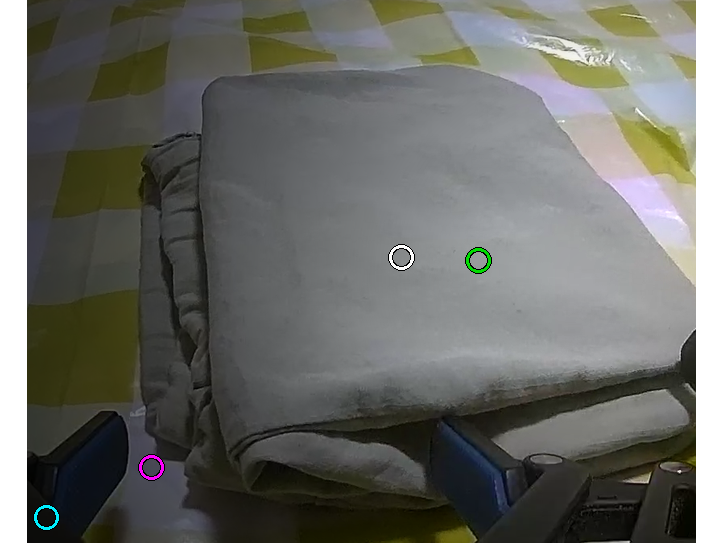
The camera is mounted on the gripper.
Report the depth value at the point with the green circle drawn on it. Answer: approx. 8.3 inches
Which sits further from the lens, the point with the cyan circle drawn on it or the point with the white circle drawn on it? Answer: the point with the white circle drawn on it
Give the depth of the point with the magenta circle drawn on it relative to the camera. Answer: approx. 7.0 inches
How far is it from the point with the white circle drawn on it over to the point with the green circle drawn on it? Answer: approx. 1.1 inches
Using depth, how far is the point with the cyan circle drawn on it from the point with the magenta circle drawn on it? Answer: approx. 4.5 inches
